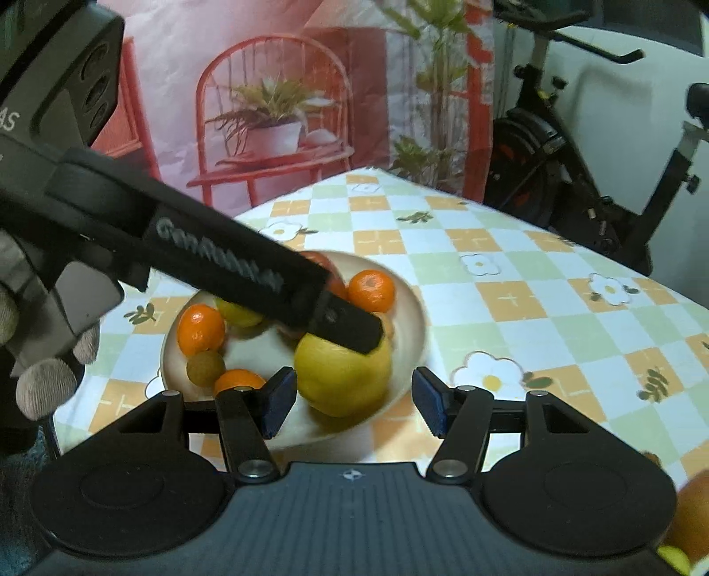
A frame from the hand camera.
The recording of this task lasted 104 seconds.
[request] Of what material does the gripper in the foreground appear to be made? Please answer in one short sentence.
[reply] The gripper appears to be made mainly of plastic.
[request] What depth would a depth sensor at the camera report for the surface at (85, 406)? Answer in a sentence.
[reply] Measured from the camera, the surface at (85, 406) is 19.4 centimeters away.
[request] Now find how far the printed backdrop at (275, 110) is from the lemon at (341, 385). Answer in a sentence.
[reply] The Euclidean distance from the lemon at (341, 385) to the printed backdrop at (275, 110) measures 77.5 centimeters.
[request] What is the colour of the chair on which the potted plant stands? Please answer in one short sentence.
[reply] The chair is red.
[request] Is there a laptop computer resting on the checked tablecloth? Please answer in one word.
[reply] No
[request] I'm checking: the printed backdrop at (275, 110) further than 100 centimeters from the camera? Yes or no?
[reply] no
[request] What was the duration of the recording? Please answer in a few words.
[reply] 104 seconds
